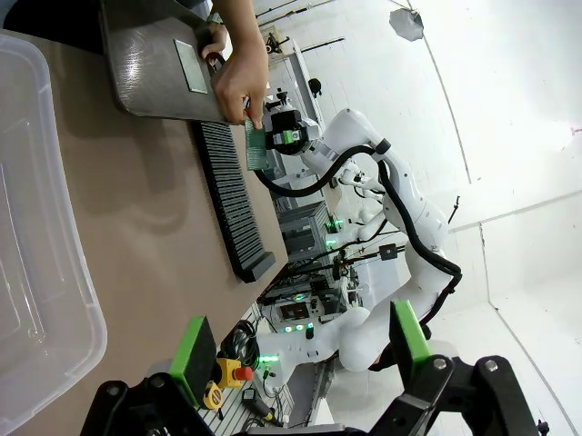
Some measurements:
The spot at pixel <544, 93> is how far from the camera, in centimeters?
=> 323.1 cm
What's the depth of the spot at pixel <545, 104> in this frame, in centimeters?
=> 326.7 cm
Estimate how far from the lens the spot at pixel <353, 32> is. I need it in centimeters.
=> 370.9 cm
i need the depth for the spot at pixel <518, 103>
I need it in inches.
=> 133.3 in
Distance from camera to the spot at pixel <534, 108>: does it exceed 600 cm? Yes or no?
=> No
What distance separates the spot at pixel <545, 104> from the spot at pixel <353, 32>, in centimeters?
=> 278.1 cm
